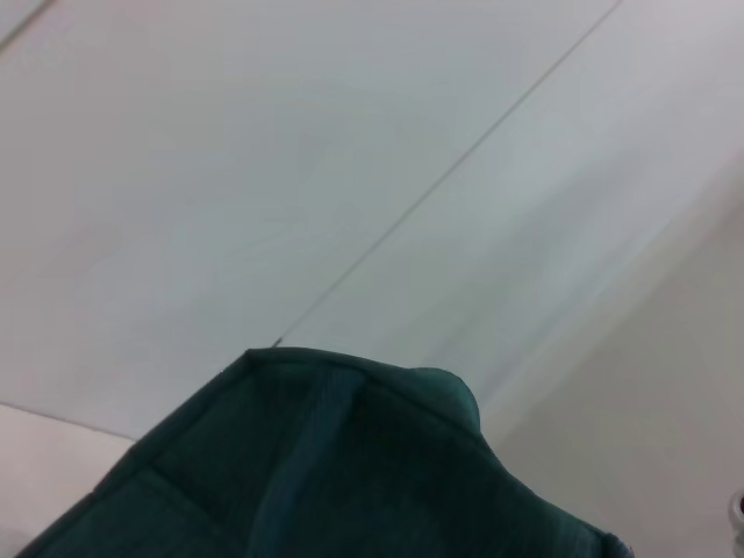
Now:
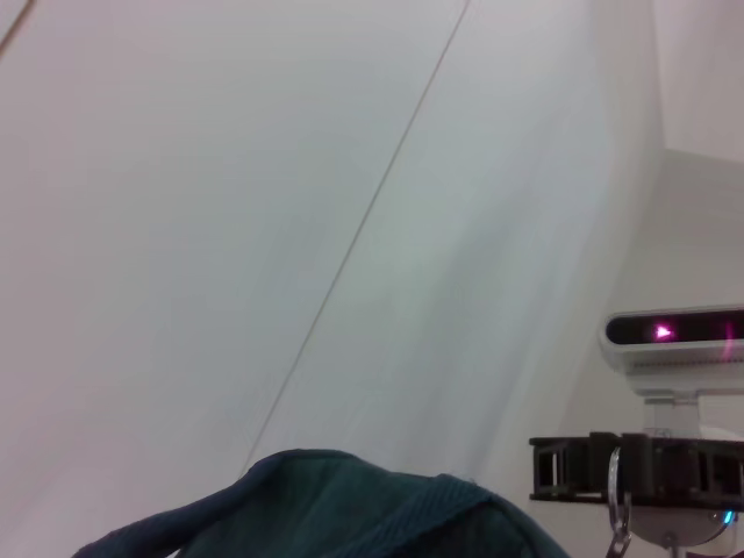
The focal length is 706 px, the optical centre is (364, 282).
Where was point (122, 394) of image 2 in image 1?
[214, 230]
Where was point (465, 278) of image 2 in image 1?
[554, 219]
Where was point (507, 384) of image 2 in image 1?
[543, 327]
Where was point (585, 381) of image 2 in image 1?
[610, 346]
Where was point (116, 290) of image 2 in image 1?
[245, 129]
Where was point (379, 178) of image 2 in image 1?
[523, 95]
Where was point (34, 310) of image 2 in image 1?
[166, 126]
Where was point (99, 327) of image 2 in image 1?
[217, 160]
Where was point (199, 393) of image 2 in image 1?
[279, 251]
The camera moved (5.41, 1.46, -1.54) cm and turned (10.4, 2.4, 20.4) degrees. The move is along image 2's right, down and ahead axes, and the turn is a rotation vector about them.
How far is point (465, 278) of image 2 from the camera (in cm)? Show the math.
In image 1: (554, 219)
Lens distortion: small
Without the rotation = (554, 219) rotated by (-10.4, -2.4, -20.4) degrees = (511, 289)
Parallax in x = 511 - 465 = 46 px
Pixels from centre = 511 - 364 = 147 px
Depth = (focal length * move right - pixels from centre * move ahead) / parallax = (706 * 5.41 - 147 * (-1.54)) / 46 = (3819.46 - (-226.38)) / 46 = 4045.84 / 46 = 88.0 cm
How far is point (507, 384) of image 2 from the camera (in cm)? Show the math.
In image 1: (543, 327)
Lens distortion: small
Without the rotation = (543, 327) rotated by (-10.4, -2.4, -20.4) degrees = (543, 393)
Parallax in x = 543 - 507 = 36 px
Pixels from centre = 543 - 364 = 179 px
Depth = (focal length * move right - pixels from centre * move ahead) / parallax = (706 * 5.41 - 179 * (-1.54)) / 36 = (3819.46 - (-275.66)) / 36 = 4095.12 / 36 = 113.8 cm
